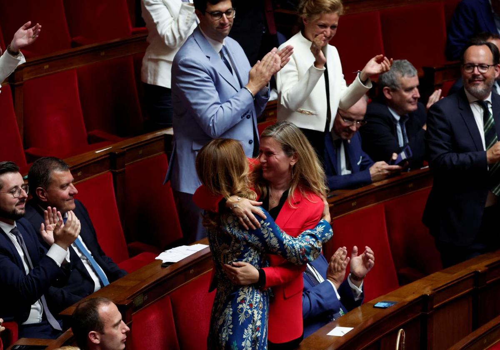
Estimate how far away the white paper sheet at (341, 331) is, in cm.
1507.9
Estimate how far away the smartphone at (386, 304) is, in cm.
1534.9
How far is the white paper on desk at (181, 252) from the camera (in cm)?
1543.9
